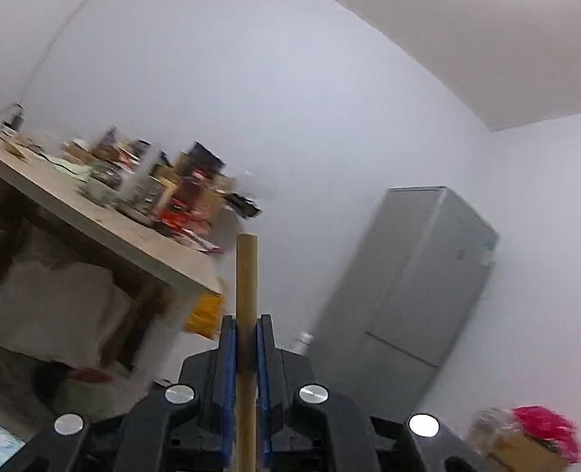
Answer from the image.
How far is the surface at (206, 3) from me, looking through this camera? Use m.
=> Approximately 2.05m.
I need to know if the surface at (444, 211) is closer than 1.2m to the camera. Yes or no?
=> no
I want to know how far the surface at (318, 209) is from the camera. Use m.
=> Looks like 2.28m.
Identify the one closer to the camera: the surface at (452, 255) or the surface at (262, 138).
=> The surface at (452, 255) is nearer.
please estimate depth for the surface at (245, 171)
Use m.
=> Around 1.91m.
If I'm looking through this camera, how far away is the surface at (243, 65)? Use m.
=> Around 2.13m.
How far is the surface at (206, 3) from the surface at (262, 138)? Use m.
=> About 1.09m.
